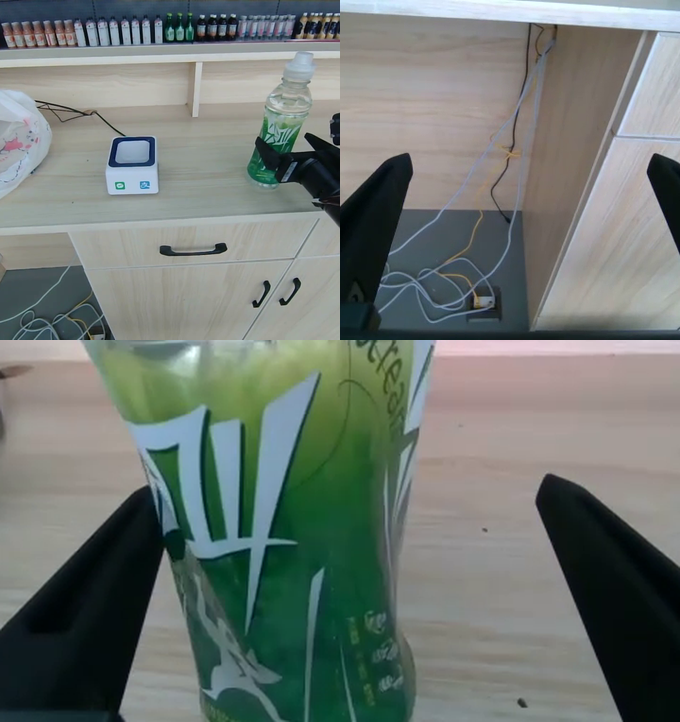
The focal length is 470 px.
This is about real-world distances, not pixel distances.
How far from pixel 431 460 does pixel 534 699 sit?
0.173 meters

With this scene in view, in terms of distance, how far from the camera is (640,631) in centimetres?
8.5

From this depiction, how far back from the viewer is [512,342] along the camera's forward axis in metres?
0.448

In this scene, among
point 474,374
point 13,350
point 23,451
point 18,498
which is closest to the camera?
point 18,498

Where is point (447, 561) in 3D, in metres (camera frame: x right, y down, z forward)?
(0.055, 0.016, 0.243)

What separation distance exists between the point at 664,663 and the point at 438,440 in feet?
0.893

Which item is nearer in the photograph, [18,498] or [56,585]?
[56,585]

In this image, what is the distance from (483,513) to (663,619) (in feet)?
0.640

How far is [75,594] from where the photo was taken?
0.270 ft

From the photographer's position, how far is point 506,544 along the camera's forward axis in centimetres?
25.0

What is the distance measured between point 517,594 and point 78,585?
194 mm

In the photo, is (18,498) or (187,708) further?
(18,498)

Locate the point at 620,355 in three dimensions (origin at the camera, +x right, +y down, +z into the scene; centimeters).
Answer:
(26.4, -16.6, 43.8)

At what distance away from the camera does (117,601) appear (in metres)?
0.086

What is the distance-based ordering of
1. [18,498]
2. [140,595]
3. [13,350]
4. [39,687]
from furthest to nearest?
[13,350], [18,498], [140,595], [39,687]

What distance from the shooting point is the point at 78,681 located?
0.237ft

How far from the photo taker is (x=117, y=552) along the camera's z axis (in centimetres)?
9.1

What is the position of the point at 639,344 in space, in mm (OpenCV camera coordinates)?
(280, -175, 435)

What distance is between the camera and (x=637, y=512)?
0.875 ft

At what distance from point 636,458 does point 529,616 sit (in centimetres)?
16.6

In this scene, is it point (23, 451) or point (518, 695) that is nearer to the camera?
point (518, 695)

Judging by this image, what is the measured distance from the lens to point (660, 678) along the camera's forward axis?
0.264 feet

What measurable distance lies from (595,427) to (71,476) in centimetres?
38.0
